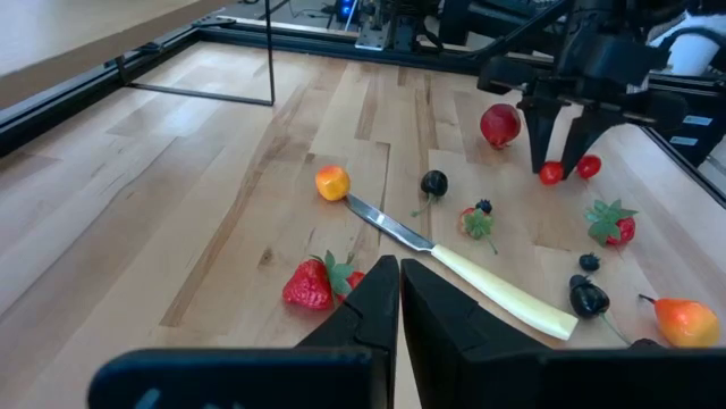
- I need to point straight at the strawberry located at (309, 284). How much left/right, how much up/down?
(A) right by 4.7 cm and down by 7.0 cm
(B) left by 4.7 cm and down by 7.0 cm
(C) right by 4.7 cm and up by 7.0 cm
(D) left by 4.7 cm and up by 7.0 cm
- (B)
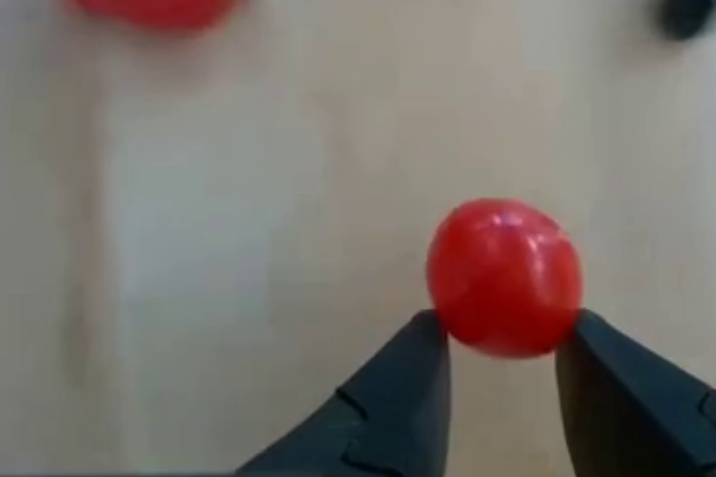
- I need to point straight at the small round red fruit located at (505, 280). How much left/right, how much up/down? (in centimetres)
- Left by 0.3 cm and up by 1.7 cm
